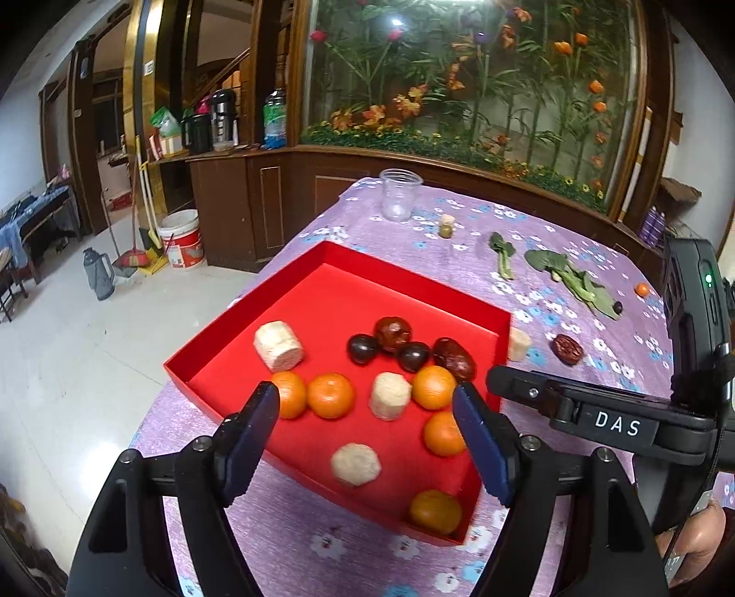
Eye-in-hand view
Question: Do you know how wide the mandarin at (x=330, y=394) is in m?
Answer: 0.03 m

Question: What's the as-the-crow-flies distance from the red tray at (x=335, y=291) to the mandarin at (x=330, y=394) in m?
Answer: 0.15 m

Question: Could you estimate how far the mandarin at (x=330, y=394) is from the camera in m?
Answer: 0.19 m

